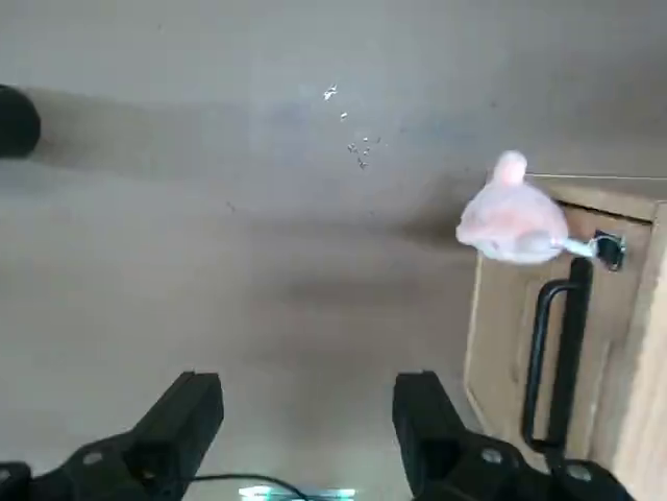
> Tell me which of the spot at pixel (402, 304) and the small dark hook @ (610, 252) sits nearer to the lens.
the small dark hook @ (610, 252)
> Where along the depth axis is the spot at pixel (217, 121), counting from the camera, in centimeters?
54.4 centimeters
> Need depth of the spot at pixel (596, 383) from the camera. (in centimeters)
32.6 centimeters
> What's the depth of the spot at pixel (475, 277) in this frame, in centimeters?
60.1 centimeters
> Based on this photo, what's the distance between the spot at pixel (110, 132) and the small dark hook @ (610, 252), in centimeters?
59.3 centimeters
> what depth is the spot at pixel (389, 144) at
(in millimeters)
554 millimeters
